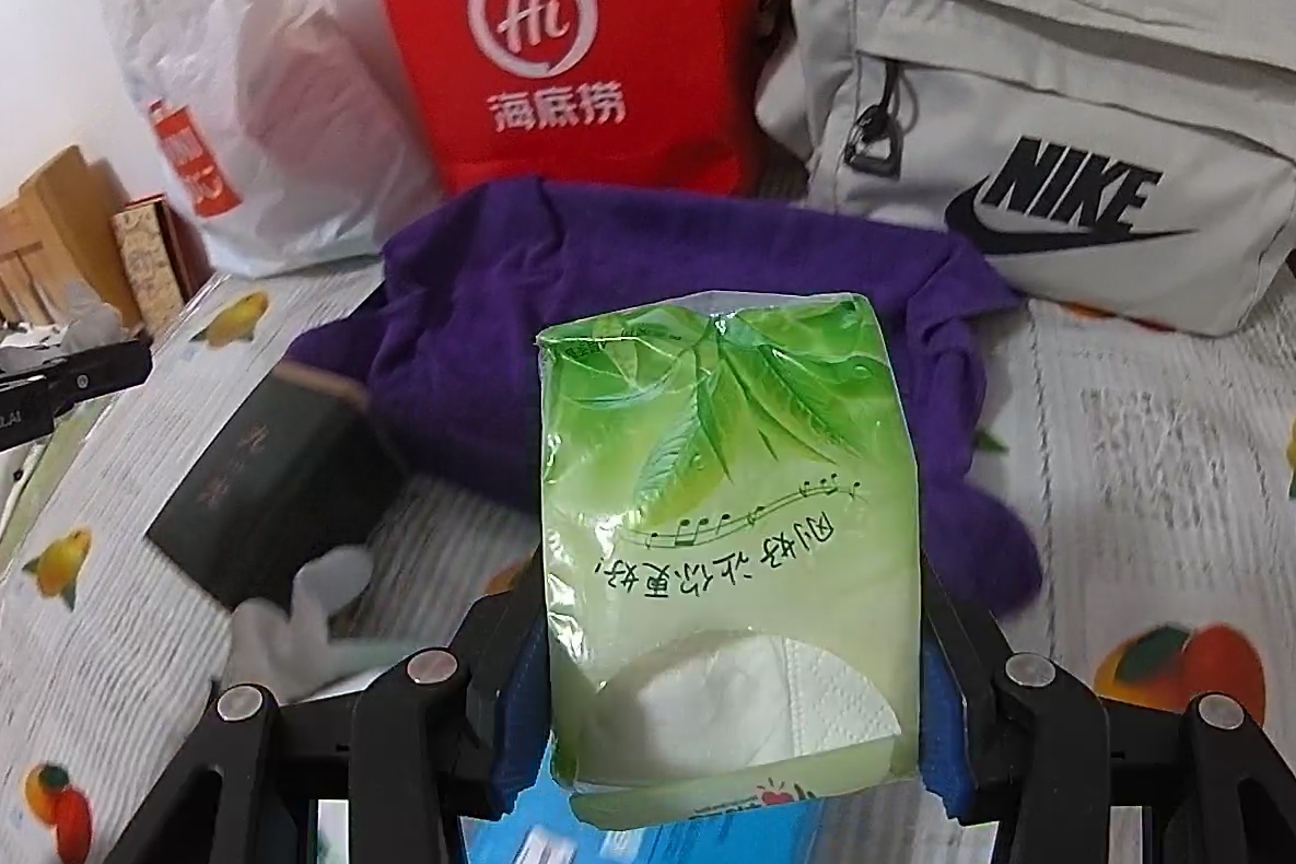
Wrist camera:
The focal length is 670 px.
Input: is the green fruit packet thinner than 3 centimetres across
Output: no
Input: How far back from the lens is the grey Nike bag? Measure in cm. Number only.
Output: 28.9
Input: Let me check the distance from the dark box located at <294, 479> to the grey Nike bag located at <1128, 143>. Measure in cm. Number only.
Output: 42.3
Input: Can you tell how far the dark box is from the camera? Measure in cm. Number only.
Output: 23.8
